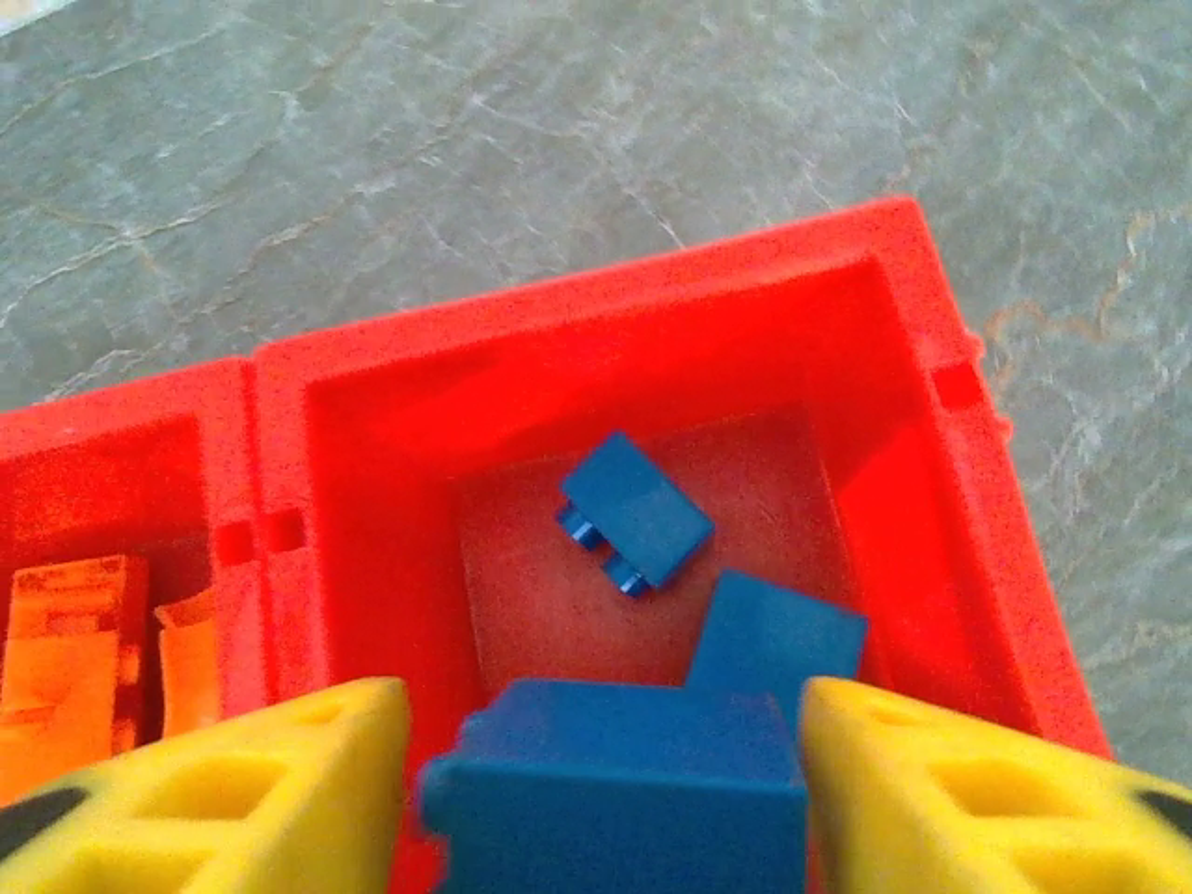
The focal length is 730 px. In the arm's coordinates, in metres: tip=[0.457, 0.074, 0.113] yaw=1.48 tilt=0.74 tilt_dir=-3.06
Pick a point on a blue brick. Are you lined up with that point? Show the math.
Blue brick: pixel (615, 829)
Where the gripper would land if lowered straight down: (606, 714)
Gap right in the picture: about 0.004 m
Gap up in the picture: about -0.010 m
Picture right, in the arm's axes = (cos(yaw), sin(yaw)) = (cos(1.48), sin(1.48)) = (0.091, 0.996)
Picture up, in the arm's axes = (-sin(yaw), cos(yaw)) = (-0.996, 0.091)
Move = gap right * picture right + gap up * picture up = 0.004 * (0.091, 0.996) + (-0.010) * (-0.996, 0.091) = (0.010, 0.003) m
Goal = tip + move = (0.457, 0.074) + (0.010, 0.003) = (0.467, 0.077) m
Distance to move = sqrt(0.010^2 + 0.003^2) = 0.010 m
Lined up (within 0.02 m)? 0.010 < 0.02, so yes
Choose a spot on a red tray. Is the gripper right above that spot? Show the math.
Red tray: pixel (894, 280)
Where the gripper would land if lowered straight down: (606, 714)
Gap right in the picture: about 0.046 m
Gap up in the picture: about 0.065 m
Picture right, in the arm's axes = (cos(yaw), sin(yaw)) = (cos(1.48), sin(1.48)) = (0.091, 0.996)
Picture up, in the arm's axes = (-sin(yaw), cos(yaw)) = (-0.996, 0.091)
Move = gap right * picture right + gap up * picture up = 0.046 * (0.091, 0.996) + 0.065 * (-0.996, 0.091) = (-0.061, 0.052) m
Goal = tip + move = (0.457, 0.074) + (-0.061, 0.052) = (0.396, 0.126) m
Distance to move = sqrt((-0.061)^2 + 0.052^2) = 0.080 m
Lined up (within 0.02 m)? 0.080 >= 0.02, so no
